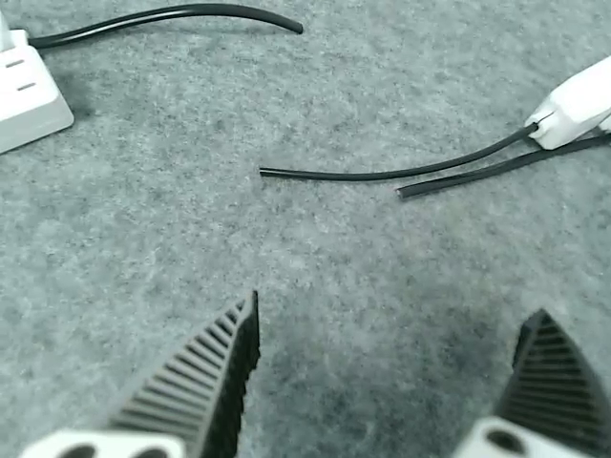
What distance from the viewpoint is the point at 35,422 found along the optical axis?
0.463ft

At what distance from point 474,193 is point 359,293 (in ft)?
0.25

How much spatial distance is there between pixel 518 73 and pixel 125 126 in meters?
0.20

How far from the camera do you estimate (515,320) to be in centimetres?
17.9

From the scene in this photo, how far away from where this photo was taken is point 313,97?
8.21 inches

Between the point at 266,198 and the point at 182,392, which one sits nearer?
the point at 182,392

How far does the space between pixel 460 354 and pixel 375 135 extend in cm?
10.5

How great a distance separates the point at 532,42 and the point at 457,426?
21.4 centimetres

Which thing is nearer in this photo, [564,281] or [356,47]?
[564,281]

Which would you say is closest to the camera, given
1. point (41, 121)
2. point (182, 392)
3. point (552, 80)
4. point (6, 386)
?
point (182, 392)

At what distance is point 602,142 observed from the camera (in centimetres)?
22.0

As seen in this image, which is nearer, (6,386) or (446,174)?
(6,386)

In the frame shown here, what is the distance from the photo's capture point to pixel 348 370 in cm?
16.2

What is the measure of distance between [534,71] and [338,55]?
11.1 cm

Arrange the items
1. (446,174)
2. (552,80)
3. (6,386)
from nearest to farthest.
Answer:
(6,386) < (446,174) < (552,80)

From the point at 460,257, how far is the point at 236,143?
0.11m

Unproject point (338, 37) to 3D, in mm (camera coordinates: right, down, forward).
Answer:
(18, -102, 227)

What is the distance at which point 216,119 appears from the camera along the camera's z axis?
196 millimetres

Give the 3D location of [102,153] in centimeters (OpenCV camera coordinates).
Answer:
(-8.5, -3.3, 18.2)

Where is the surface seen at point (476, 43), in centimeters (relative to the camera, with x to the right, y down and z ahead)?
(9.6, -10.4, 24.0)

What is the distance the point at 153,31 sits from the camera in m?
0.21

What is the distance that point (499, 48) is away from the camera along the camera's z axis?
24.1 cm

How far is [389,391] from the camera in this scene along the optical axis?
161 mm
